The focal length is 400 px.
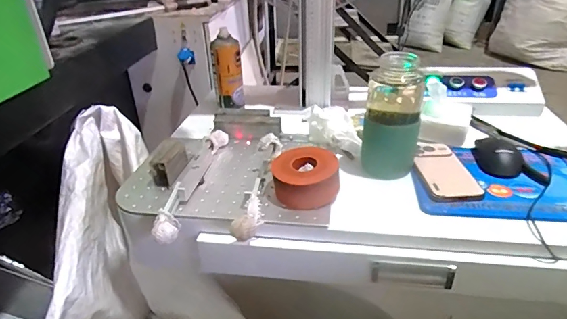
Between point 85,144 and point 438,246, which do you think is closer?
point 438,246

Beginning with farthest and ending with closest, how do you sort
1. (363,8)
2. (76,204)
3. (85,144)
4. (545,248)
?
(363,8)
(85,144)
(76,204)
(545,248)

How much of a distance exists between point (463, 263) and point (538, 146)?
31.9 centimetres

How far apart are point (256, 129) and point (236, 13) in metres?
1.194

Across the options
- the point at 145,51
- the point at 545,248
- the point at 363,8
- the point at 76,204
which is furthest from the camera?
the point at 363,8

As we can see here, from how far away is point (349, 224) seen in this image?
55.0 cm

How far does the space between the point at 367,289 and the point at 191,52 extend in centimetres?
113.6

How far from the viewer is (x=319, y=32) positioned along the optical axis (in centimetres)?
82.1

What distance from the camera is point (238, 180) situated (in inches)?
25.72

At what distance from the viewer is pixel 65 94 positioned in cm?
95.3

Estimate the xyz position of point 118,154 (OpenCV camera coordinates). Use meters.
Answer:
(-0.450, -0.014, 1.075)

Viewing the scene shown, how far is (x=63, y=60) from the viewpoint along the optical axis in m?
0.927

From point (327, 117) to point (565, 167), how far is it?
1.290ft

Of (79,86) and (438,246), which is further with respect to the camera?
(79,86)

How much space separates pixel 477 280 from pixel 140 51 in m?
1.146

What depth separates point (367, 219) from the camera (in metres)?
0.560

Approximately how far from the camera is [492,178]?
0.637m

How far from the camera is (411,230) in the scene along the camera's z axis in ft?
1.786

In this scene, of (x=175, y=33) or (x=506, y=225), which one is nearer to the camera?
(x=506, y=225)

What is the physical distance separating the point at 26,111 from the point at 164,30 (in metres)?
0.719

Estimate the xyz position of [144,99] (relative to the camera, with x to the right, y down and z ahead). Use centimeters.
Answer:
(-56.3, -24.5, 160.4)

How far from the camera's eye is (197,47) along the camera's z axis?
4.787ft

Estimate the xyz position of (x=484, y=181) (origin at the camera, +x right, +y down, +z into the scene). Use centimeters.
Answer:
(31.4, 3.4, 62.7)
